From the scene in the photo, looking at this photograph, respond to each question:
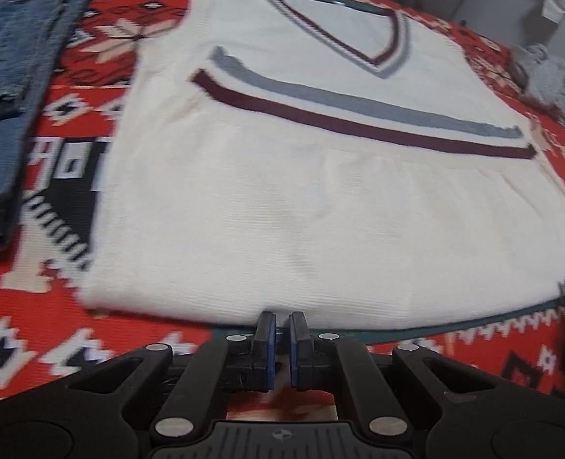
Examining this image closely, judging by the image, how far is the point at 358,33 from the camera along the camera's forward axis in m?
0.355

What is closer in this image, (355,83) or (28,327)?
(28,327)

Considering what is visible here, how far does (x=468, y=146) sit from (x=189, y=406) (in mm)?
303

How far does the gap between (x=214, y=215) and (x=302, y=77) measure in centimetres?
15.4

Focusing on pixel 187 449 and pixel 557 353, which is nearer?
pixel 187 449

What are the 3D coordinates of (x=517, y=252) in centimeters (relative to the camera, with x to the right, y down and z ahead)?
(18.0, 1.7, 23.5)

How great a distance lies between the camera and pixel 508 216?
25.2 centimetres

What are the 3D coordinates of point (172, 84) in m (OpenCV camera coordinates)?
(-0.075, -0.099, 0.226)

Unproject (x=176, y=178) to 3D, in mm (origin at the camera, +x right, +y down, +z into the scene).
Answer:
(-57, -28, 190)

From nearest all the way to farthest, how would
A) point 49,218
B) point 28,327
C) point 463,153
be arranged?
point 28,327, point 49,218, point 463,153

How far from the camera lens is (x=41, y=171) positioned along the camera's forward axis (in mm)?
182

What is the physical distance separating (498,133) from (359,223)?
0.224 meters

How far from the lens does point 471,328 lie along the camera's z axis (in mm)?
204

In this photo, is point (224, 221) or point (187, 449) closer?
point (187, 449)

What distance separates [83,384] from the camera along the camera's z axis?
7.1 cm

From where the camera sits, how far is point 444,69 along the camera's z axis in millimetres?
370

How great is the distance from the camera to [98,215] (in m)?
0.169

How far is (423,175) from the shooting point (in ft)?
0.811

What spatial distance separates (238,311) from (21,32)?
0.276 m

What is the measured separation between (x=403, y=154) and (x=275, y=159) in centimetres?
10.1

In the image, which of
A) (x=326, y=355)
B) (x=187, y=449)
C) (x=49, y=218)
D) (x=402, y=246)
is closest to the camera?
(x=187, y=449)

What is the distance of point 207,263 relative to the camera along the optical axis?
172 millimetres

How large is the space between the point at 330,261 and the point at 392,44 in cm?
30.6
